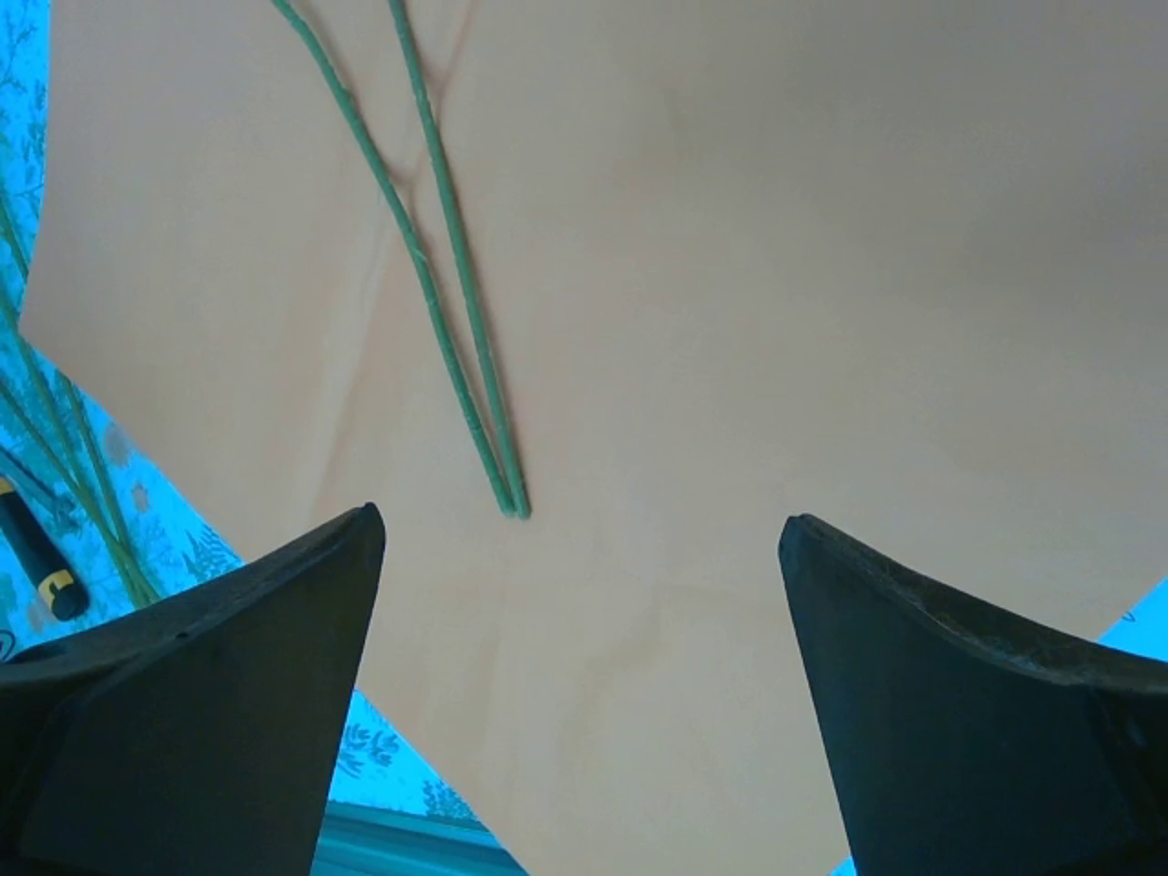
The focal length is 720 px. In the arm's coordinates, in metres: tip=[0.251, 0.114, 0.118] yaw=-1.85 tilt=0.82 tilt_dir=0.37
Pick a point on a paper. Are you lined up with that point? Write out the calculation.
Paper: pixel (825, 260)
Where the gripper would land if lowered straight down: (761, 426)
Gap right in the image: about 0.017 m
Gap up in the image: about 0.054 m
Image right, in the arm's axes = (cos(yaw), sin(yaw)) = (cos(-1.85), sin(-1.85)) = (-0.276, -0.961)
Image up, in the arm's axes = (-sin(yaw), cos(yaw)) = (0.961, -0.276)
Move = gap right * image right + gap up * image up = 0.017 * (-0.276, -0.961) + 0.054 * (0.961, -0.276) = (0.047, -0.031) m
Target = tip + move = (0.251, 0.114) + (0.047, -0.031) = (0.298, 0.083) m
Distance to move = sqrt(0.047^2 + (-0.031)^2) = 0.056 m
Lined up (within 0.02 m)? 0.056 >= 0.02, so no
